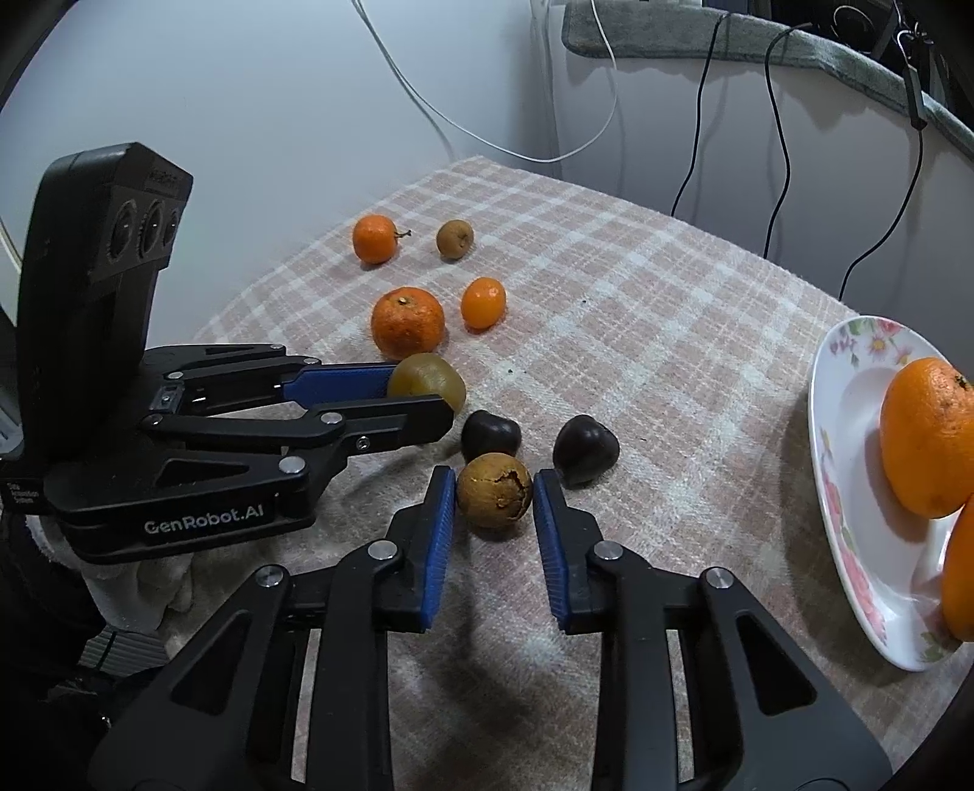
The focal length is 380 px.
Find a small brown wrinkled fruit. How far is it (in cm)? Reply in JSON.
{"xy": [495, 482], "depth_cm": 11.3}
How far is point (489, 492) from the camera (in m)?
0.112
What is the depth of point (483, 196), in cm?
30.0
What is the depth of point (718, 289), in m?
0.189
